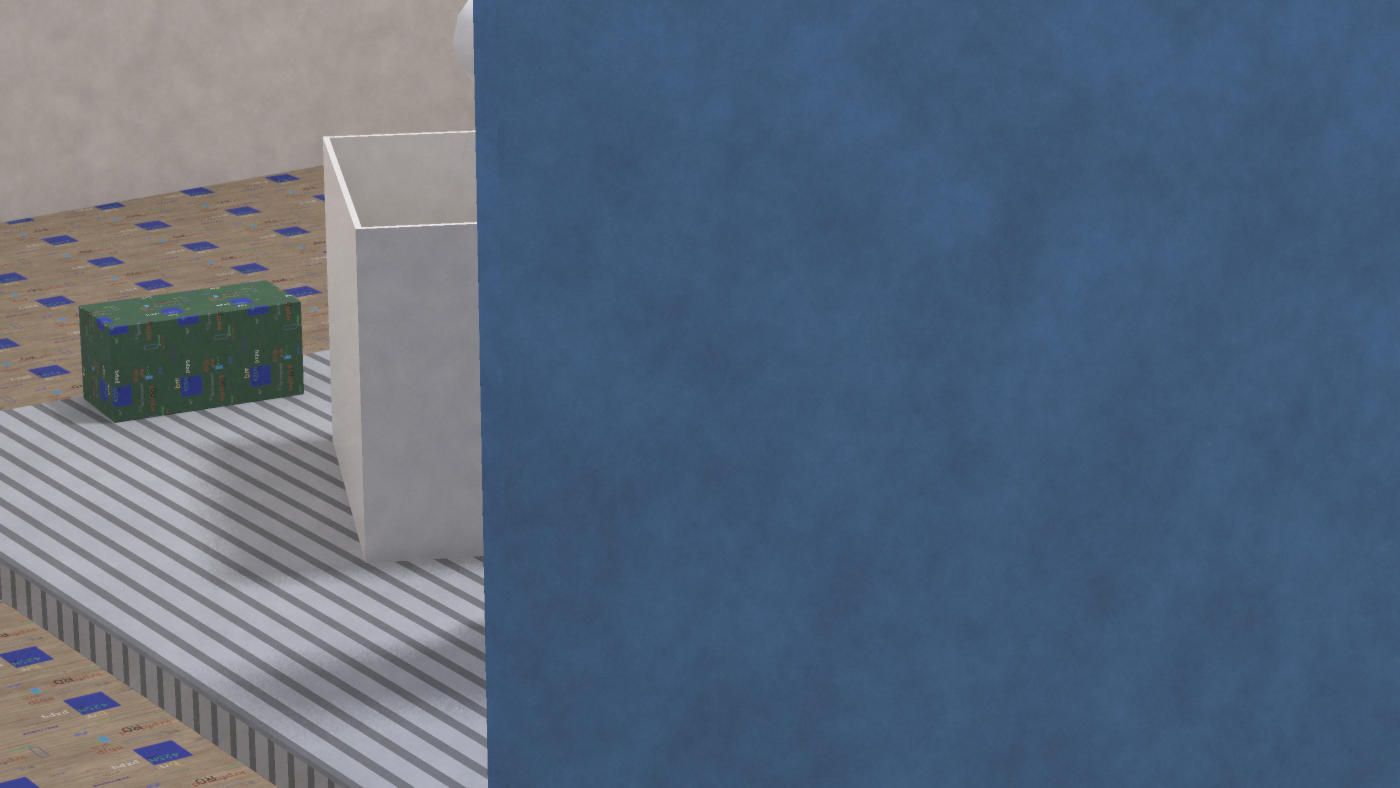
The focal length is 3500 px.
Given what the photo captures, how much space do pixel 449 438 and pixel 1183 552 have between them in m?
0.504

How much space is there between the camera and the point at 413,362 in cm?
220.3

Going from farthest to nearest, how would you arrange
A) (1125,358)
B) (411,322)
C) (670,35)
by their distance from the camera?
(411,322), (1125,358), (670,35)

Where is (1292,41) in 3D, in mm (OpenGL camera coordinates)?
(325, 193, -1920)

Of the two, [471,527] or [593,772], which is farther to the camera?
[471,527]

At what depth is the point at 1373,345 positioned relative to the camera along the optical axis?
201.8cm

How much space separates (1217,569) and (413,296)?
1.769ft

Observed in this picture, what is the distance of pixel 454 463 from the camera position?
222.7 centimetres

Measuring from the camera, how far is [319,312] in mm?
5487

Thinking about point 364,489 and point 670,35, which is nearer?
point 670,35

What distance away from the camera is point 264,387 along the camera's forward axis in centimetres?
256.9

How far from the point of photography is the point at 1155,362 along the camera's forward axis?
191.8 cm

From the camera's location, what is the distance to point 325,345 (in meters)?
5.311

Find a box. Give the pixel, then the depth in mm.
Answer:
(191, 350), 2533 mm

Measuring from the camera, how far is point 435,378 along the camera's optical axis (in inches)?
86.96

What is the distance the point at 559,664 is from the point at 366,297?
1.691 feet

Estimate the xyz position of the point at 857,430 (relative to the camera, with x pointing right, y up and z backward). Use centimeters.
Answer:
(8.1, -1.9, -180.5)

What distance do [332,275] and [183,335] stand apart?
0.184 meters
